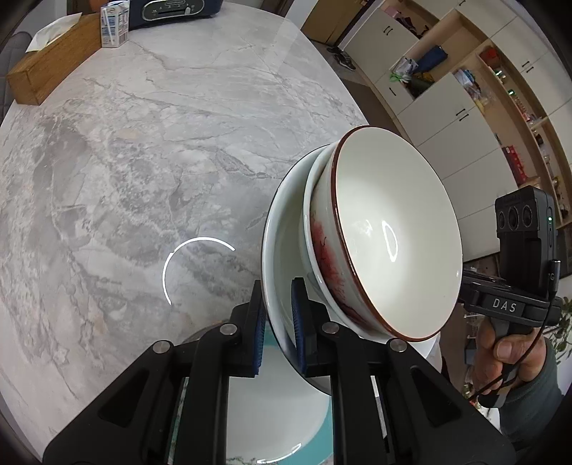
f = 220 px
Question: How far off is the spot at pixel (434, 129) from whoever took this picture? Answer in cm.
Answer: 175.2

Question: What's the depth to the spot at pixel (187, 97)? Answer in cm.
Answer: 28.5

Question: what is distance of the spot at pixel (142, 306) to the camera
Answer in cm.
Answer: 19.1

